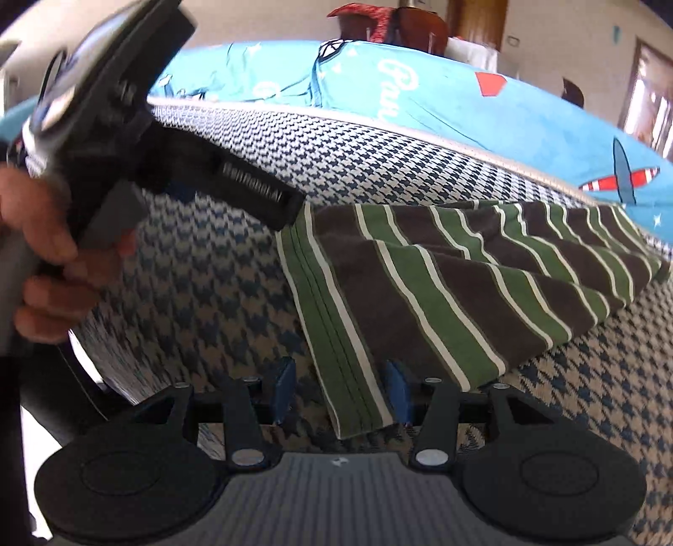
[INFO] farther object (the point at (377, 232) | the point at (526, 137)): the point at (526, 137)
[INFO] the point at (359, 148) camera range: 46.8 cm
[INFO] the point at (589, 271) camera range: 21.8 cm
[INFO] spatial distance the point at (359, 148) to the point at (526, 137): 30.1 cm
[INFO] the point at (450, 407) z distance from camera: 7.6 cm
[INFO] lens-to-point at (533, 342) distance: 17.4 cm
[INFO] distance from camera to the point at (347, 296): 21.4 cm
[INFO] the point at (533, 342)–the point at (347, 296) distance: 13.1 cm
